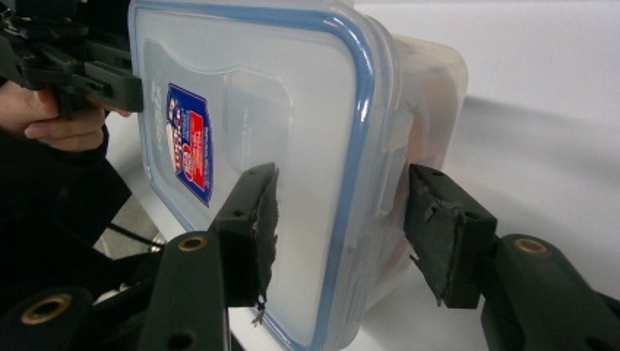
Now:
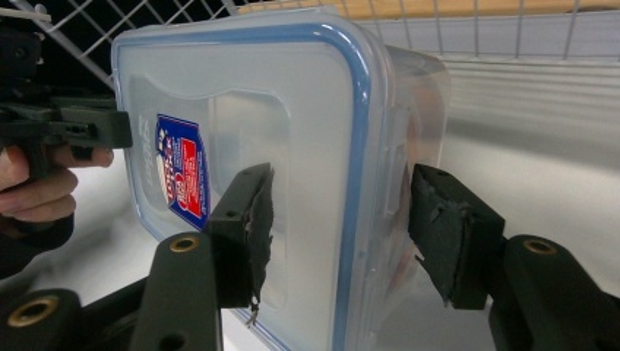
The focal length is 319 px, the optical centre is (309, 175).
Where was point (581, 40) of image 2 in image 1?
out of view
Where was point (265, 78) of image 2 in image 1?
moved
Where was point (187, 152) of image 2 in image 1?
moved
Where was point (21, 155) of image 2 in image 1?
moved
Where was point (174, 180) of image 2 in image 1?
moved
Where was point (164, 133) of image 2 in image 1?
moved
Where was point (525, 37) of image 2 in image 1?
out of view
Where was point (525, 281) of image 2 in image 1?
on the gripper
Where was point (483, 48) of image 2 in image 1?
out of view
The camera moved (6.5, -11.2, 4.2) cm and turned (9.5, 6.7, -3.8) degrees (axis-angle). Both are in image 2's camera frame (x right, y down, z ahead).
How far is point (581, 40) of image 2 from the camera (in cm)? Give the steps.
In image 1: out of view, so can't triangulate
Depth by eye ≈ 19.9 cm
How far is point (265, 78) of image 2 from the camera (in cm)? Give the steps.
In image 1: it moved, so can't triangulate
Depth by eye ≈ 9.1 cm
